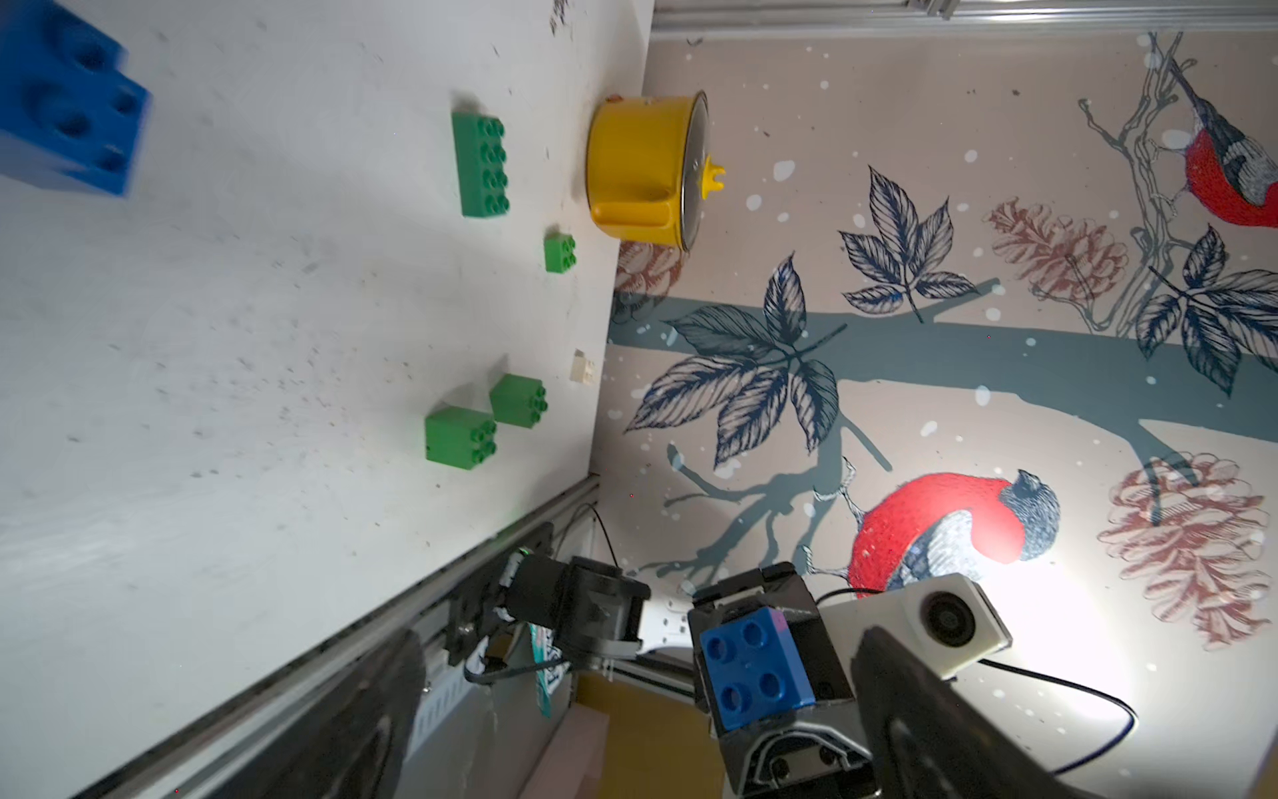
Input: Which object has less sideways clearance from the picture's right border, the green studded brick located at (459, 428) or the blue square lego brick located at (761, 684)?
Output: the blue square lego brick
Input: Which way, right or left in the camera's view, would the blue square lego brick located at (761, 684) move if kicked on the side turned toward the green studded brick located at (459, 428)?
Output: right
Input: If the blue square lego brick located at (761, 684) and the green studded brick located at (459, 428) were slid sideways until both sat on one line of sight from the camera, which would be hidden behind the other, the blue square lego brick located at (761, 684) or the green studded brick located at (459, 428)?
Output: the green studded brick
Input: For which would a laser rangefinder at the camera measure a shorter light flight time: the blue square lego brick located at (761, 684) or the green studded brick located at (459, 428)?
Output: the blue square lego brick
